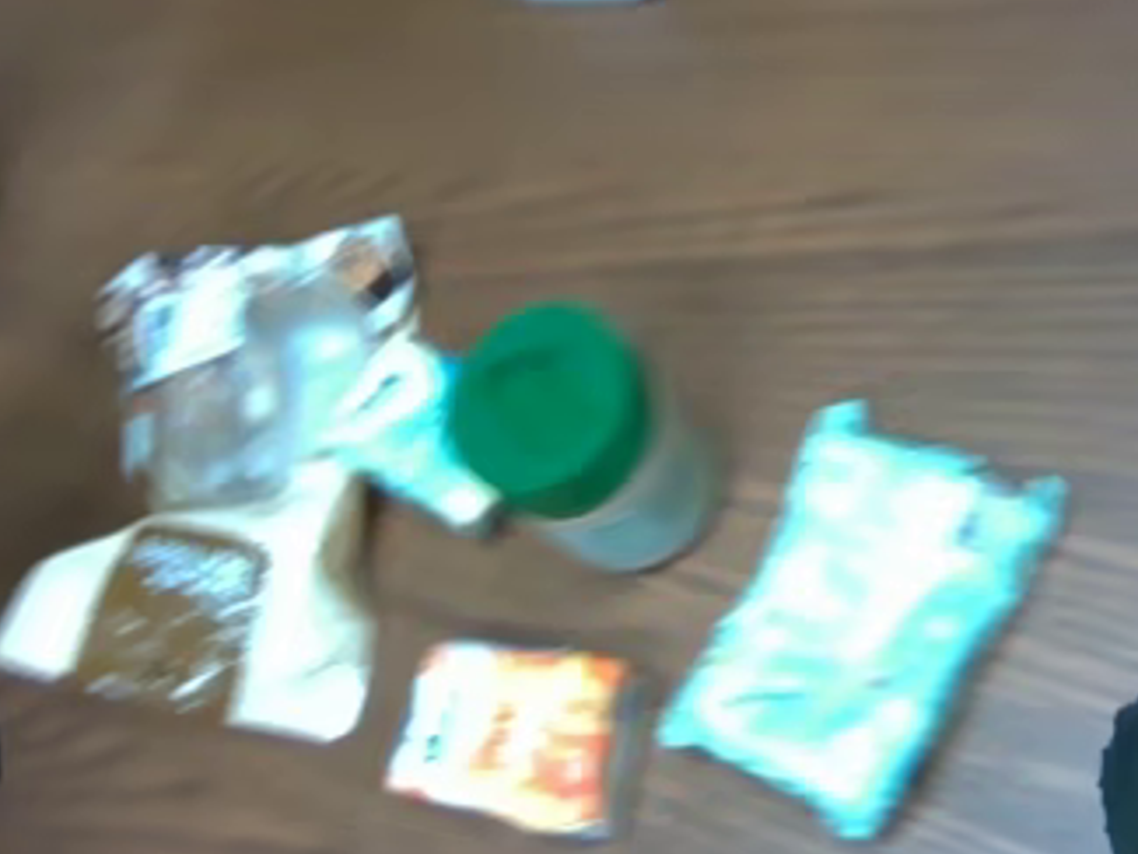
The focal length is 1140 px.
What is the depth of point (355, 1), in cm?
65.4
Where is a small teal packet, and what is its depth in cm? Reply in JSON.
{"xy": [817, 694], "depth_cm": 32.9}
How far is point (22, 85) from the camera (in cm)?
79.1
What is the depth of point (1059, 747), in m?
0.319
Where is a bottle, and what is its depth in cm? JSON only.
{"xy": [569, 432], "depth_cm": 34.0}
